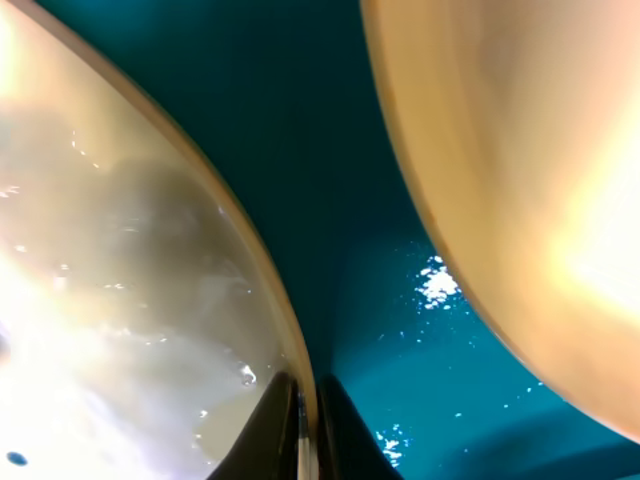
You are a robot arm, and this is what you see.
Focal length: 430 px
Query: Is it more than 1.9 inches from the camera to the spot @ (436, 288)?
Result: Yes.
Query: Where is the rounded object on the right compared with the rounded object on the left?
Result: It is next to it, to its right, with a strip of teal surface showing between them.
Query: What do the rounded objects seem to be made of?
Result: Something smooth and glossy, perhaps glazed ceramic
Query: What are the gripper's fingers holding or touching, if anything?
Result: The dark fingers are at the rim of the round, shiny dish-like object on the left, one on each side of its edge.
